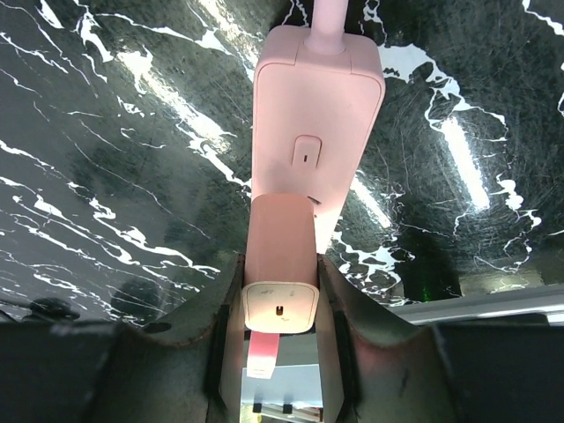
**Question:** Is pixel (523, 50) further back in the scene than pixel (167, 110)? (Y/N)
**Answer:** N.

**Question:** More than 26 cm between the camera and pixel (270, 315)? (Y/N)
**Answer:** N.

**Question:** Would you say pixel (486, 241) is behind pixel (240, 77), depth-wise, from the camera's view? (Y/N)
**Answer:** Y.

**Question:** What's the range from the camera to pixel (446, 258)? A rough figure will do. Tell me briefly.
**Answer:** Looking through the camera, pixel (446, 258) is about 24 cm away.

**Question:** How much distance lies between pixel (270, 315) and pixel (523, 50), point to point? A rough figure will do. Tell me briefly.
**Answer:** The segment joining pixel (270, 315) and pixel (523, 50) has a length of 14 cm.

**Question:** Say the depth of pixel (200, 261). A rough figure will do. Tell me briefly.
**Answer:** Seen from the camera, pixel (200, 261) lies at a depth of 29 cm.

